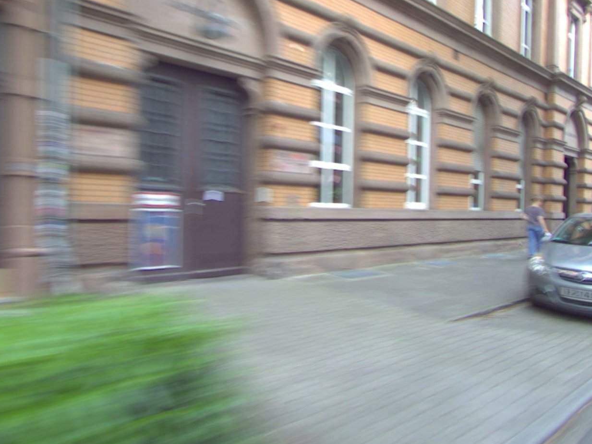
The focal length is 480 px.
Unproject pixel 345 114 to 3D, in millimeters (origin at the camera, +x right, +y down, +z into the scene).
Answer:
(1045, -2245, 10380)

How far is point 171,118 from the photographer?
7.25 m

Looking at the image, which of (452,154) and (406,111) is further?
(452,154)

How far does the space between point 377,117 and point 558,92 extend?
1042cm

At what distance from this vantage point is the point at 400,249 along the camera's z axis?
1091 centimetres

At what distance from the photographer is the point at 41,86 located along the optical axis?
540 centimetres

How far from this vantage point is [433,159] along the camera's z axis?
12448 millimetres

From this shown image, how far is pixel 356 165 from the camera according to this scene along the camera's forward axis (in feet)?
33.2

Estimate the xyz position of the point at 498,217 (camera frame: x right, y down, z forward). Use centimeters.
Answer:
(587, -13, 1459)

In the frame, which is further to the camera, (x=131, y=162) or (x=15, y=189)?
(x=131, y=162)

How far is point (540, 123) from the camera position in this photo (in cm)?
1687

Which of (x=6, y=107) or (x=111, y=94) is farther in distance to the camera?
(x=111, y=94)

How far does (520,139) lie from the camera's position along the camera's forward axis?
16.0 m

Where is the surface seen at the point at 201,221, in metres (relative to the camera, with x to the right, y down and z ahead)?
(-1.55, -0.02, 7.73)

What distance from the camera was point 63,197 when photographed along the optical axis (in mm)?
5582

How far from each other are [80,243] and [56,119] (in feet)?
4.91

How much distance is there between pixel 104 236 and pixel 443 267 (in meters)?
7.14

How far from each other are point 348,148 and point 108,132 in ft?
18.0

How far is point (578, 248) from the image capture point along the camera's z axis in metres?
7.26

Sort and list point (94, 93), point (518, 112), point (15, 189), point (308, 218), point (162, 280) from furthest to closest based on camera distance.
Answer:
point (518, 112) > point (308, 218) > point (162, 280) > point (94, 93) > point (15, 189)

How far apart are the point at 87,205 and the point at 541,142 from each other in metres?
15.8

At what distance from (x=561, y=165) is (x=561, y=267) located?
1227cm

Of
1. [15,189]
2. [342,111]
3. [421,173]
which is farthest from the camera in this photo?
[421,173]
